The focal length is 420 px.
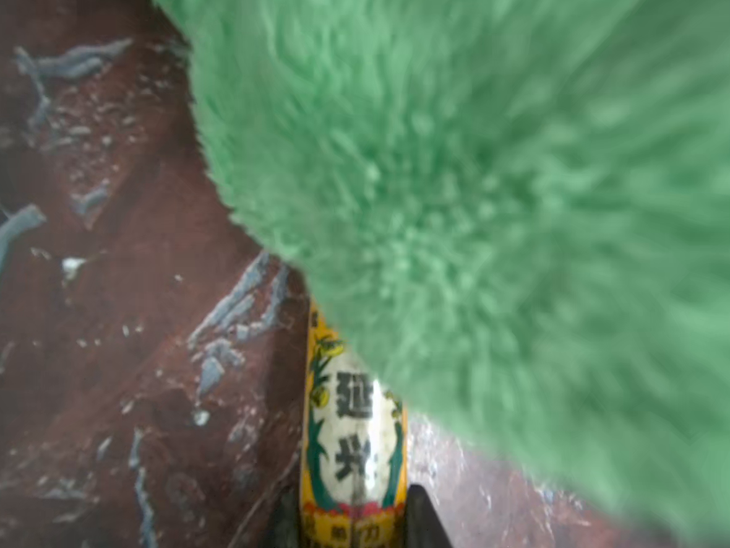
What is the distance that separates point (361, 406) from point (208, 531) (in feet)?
0.16

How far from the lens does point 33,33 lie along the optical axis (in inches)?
3.47

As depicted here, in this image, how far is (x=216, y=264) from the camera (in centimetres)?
9.7

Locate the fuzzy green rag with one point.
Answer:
(563,204)

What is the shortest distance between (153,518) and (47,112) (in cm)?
8.7

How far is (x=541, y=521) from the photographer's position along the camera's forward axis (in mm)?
119

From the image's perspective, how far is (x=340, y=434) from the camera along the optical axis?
0.08m

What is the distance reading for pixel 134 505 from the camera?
90mm

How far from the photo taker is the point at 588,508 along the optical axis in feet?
0.41

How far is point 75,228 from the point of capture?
89mm

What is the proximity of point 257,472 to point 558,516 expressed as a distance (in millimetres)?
85

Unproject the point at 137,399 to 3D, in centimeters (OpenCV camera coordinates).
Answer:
(-5.1, 2.6, 9.1)

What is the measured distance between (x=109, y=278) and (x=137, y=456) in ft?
0.12

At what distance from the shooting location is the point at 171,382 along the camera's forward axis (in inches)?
3.68

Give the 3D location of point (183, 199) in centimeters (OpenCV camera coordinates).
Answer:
(-4.3, -1.6, 9.6)
